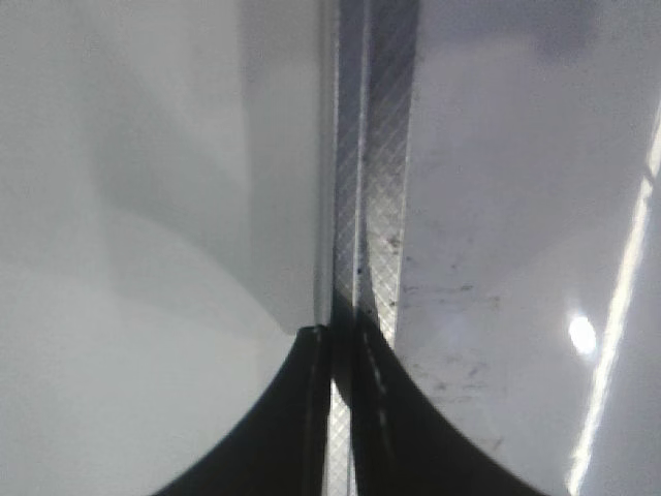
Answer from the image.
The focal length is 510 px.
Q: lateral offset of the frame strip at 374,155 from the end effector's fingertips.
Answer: right 0.7 cm
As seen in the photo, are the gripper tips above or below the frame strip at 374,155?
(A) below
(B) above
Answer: (A) below
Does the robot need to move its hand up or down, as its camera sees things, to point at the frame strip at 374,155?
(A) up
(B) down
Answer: (A) up
